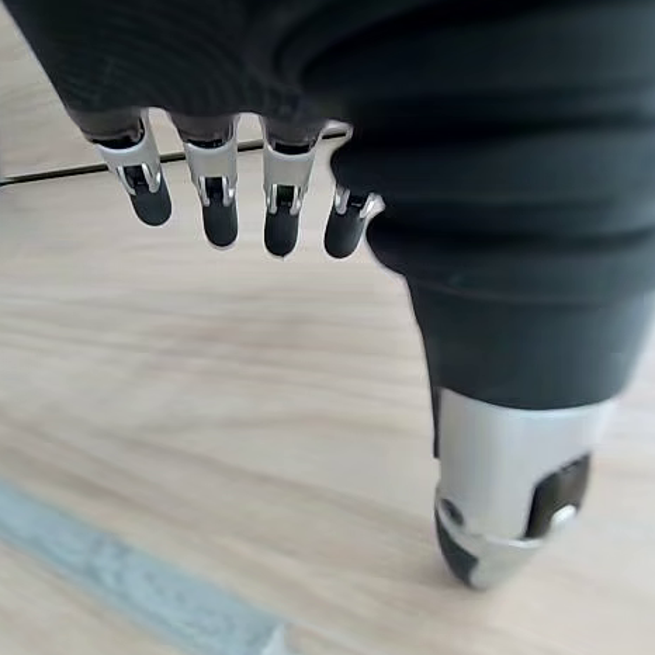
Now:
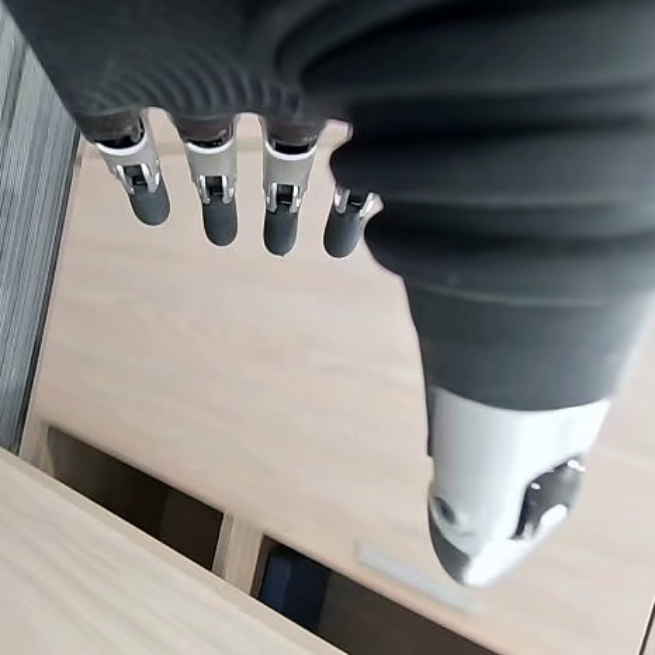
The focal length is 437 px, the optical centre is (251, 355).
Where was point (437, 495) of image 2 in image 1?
on the gripper
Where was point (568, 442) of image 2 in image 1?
on the gripper
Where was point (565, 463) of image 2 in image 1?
on the gripper
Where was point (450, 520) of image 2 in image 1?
on the gripper
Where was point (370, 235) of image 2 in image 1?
on the gripper
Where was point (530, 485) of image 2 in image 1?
on the gripper
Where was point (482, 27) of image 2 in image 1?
on the gripper
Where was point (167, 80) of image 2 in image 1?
on the gripper
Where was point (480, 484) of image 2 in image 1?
on the gripper
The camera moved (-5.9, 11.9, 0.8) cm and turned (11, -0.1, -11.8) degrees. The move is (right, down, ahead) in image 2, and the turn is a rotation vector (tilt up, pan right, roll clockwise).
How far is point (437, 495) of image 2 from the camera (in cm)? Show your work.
In image 1: it moves with the camera, so can't triangulate
Depth by eye ~ 8.3 cm
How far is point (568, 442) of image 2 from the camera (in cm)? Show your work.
In image 1: it moves with the camera, so can't triangulate
Depth by eye ~ 6.7 cm
